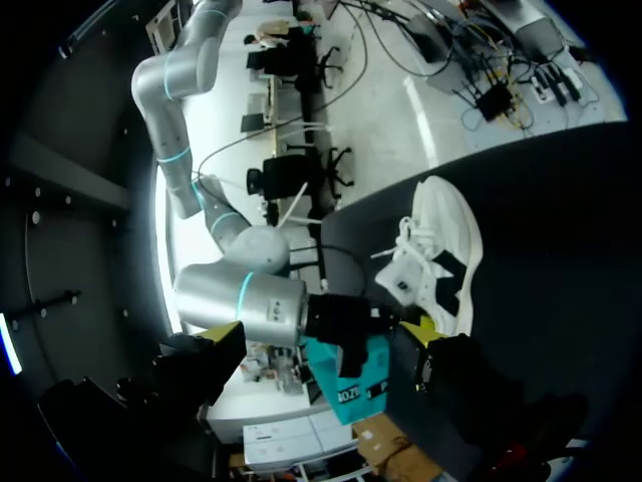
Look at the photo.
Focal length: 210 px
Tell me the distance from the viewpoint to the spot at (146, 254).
It's roughly 227.2cm from the lens.
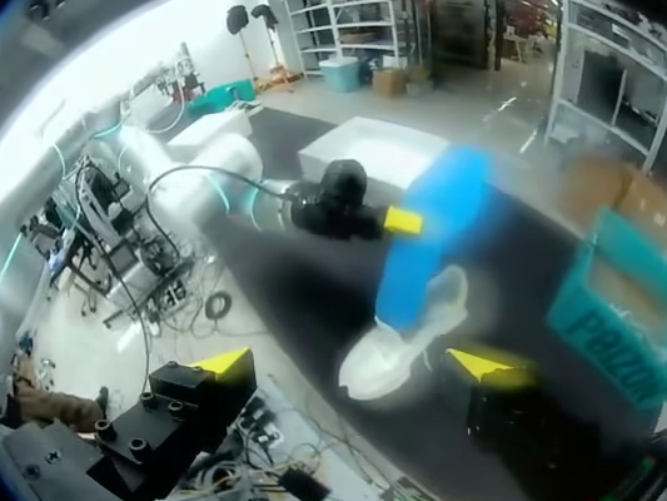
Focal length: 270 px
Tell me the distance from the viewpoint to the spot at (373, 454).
It's roughly 86.7cm from the lens.
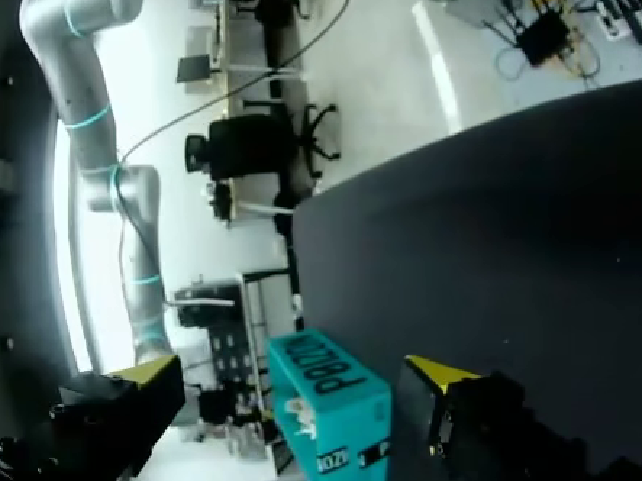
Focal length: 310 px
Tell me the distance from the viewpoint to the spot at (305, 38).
It's roughly 247.9cm from the lens.
